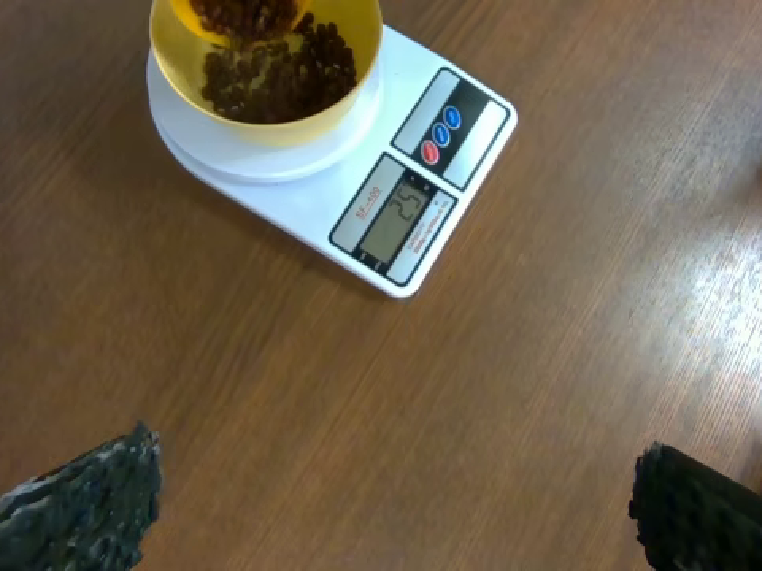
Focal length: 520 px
fingertip distance (the blue TARE button @ (453, 116)) (cm):
28.1
the scale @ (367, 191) left-right relation to gripper:
left
the bowl @ (180, 48) lateral offset from jaws (cm; use signs: + is left):
12.3
the bowl @ (180, 48) vertical misalignment, end effector frame (cm; positive means up):
6.6
finger-to-display gap (cm):
24.2
